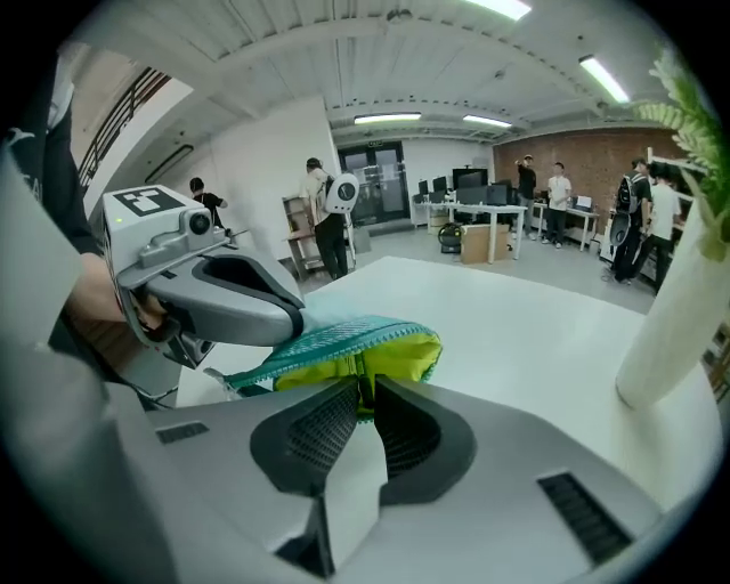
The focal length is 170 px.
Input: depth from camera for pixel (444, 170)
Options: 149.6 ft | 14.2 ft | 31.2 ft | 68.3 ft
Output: 14.2 ft
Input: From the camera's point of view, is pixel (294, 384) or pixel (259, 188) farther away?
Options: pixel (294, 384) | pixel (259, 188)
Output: pixel (259, 188)
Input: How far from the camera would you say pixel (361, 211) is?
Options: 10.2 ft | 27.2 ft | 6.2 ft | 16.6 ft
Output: 16.6 ft
